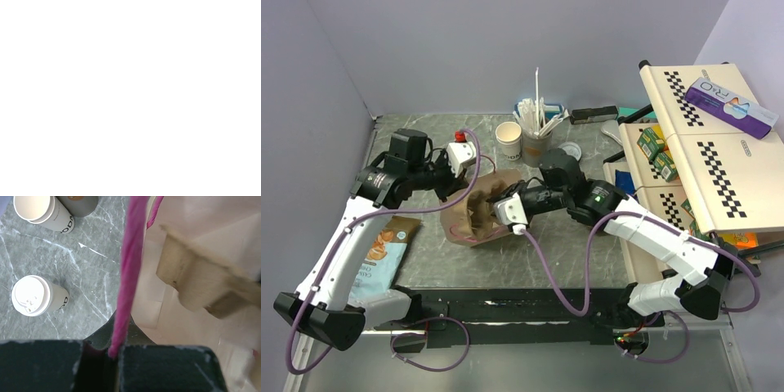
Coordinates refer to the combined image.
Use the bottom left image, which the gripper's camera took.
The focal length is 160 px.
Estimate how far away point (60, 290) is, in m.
0.39
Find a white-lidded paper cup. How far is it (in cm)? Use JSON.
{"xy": [32, 295], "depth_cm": 33.3}
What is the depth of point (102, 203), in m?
0.46
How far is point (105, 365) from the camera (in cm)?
5.3
